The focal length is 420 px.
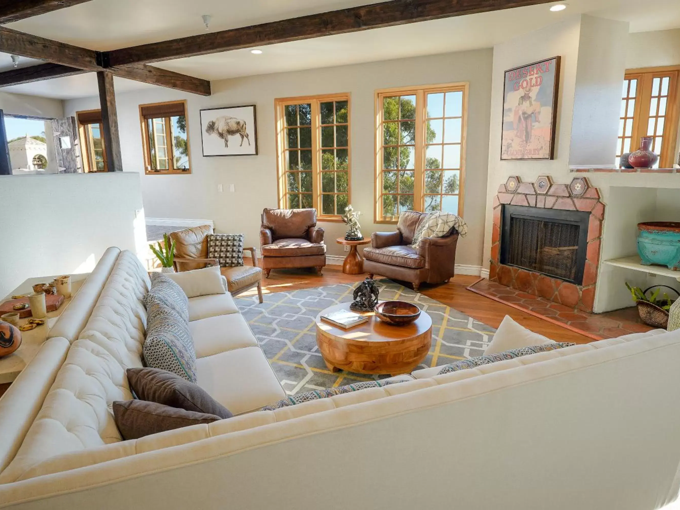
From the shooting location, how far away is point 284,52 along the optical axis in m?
4.95

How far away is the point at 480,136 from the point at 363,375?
3.57 meters

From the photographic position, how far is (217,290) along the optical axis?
11.1 feet

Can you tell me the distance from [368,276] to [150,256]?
3177 millimetres

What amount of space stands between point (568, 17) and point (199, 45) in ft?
11.8

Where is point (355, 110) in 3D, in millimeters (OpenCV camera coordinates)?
(210, -1988, 5695)

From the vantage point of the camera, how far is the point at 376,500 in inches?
40.3

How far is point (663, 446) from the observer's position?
57.7 inches

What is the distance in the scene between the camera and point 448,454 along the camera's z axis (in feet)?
3.54

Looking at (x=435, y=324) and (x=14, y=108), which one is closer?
(x=435, y=324)

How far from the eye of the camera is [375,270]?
5.11m

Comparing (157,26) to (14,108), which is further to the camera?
(14,108)

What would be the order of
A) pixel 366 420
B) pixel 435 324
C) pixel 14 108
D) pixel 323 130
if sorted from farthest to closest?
1. pixel 14 108
2. pixel 323 130
3. pixel 435 324
4. pixel 366 420

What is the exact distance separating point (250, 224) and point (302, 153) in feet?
4.74

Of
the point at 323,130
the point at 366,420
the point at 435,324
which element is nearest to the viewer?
the point at 366,420

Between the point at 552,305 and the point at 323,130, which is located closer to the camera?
the point at 552,305

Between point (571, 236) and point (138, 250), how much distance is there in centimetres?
501

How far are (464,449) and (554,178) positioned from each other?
3877mm

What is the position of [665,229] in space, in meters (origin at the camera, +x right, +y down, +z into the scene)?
(2.70, -0.21, 3.45)

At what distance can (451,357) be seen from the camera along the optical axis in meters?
3.09

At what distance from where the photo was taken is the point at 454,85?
5137mm

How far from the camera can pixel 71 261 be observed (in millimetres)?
4394

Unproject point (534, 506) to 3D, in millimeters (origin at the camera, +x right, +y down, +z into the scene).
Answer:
(590, 762, 1259)
